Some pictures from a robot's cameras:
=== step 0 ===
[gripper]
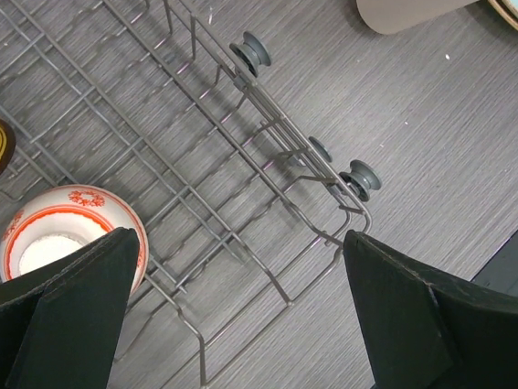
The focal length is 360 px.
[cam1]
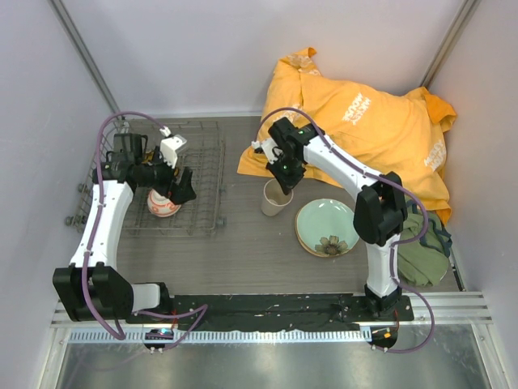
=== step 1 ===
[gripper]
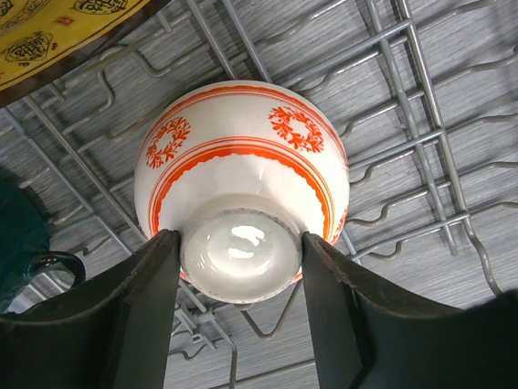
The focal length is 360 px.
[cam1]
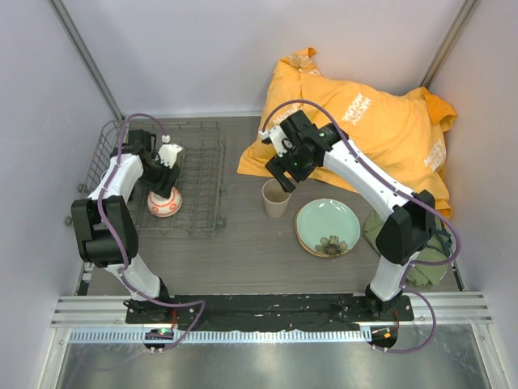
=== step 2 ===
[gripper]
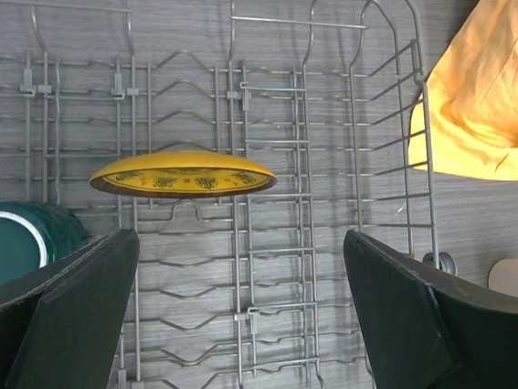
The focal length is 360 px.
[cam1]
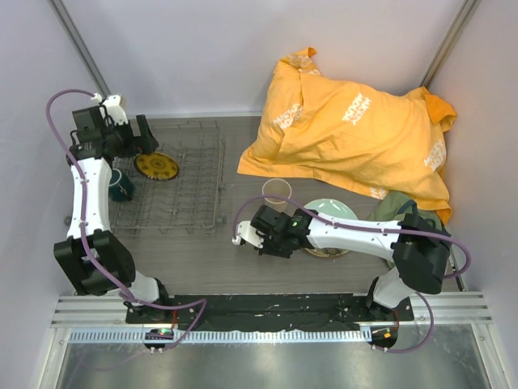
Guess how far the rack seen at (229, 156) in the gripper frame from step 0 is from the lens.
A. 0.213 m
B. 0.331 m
B
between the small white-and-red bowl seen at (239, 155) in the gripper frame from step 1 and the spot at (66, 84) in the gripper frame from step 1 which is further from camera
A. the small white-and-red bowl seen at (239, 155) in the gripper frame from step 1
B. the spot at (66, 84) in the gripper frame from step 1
B
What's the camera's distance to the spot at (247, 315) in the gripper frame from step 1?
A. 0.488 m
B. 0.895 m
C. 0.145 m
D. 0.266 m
D
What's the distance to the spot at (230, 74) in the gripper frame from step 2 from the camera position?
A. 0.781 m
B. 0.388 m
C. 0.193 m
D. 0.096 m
B
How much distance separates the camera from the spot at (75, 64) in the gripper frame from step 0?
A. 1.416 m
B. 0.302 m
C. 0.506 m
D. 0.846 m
B
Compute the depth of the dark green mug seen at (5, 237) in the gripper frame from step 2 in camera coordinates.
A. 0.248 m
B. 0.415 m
A
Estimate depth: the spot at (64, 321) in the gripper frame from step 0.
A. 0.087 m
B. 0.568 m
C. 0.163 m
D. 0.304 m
A
